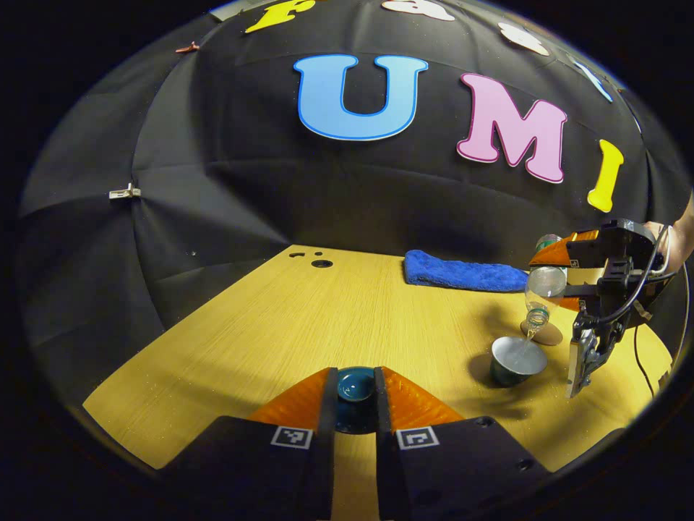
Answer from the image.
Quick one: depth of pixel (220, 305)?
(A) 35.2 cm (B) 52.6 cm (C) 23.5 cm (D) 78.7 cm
A

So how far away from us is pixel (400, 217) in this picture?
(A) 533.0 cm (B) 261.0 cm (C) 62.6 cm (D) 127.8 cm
C

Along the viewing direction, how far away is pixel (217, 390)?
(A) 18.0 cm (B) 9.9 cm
A

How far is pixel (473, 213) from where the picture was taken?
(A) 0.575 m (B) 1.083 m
A

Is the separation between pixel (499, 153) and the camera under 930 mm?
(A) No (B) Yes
B

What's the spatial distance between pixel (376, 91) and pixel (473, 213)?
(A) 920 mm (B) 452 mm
B

